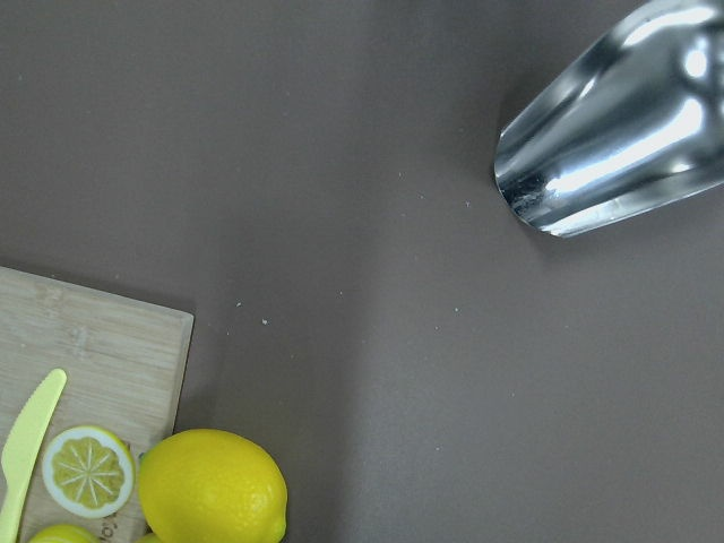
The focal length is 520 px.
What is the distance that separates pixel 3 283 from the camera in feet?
1.066

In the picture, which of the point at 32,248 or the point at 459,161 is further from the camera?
the point at 32,248

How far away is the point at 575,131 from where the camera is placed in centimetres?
28.3

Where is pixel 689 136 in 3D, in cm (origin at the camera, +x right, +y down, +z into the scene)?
(17.0, -7.0, 27.2)

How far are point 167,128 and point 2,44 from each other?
12.3 centimetres

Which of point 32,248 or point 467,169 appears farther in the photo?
point 32,248

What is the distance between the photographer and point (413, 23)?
1.007 feet

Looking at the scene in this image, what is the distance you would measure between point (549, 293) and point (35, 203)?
328 mm

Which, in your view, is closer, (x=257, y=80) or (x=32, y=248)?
(x=257, y=80)

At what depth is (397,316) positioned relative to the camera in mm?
319

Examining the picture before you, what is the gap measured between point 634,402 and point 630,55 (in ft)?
0.638

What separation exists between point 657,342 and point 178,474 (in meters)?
0.282

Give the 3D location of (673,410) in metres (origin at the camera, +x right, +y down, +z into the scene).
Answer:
(0.182, 0.083, 0.307)

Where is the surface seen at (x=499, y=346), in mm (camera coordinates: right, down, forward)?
(82, 46, 314)

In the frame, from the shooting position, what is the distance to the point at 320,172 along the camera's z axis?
31.8 centimetres

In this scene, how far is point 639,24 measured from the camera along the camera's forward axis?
0.270 metres

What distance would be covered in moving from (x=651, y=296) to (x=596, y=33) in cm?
15.5

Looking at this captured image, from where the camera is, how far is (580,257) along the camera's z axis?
0.306 meters

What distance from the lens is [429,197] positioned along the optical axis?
0.312m

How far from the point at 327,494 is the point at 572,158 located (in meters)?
0.249

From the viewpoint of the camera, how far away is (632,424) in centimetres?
31.0
